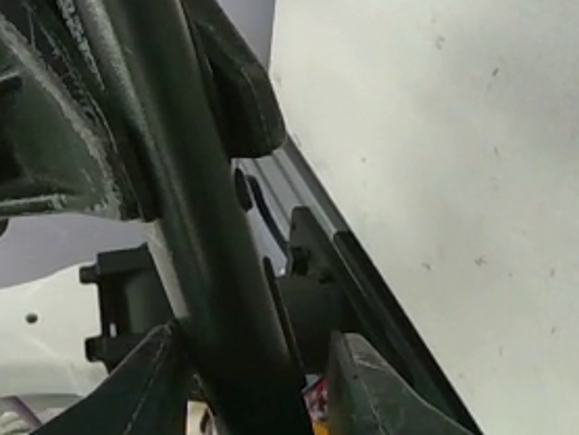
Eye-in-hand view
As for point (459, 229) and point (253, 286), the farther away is point (459, 229).
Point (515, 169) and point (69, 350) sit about 0.254 meters from each other.
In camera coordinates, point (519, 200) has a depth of 0.321 meters.
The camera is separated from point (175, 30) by 0.113 meters.
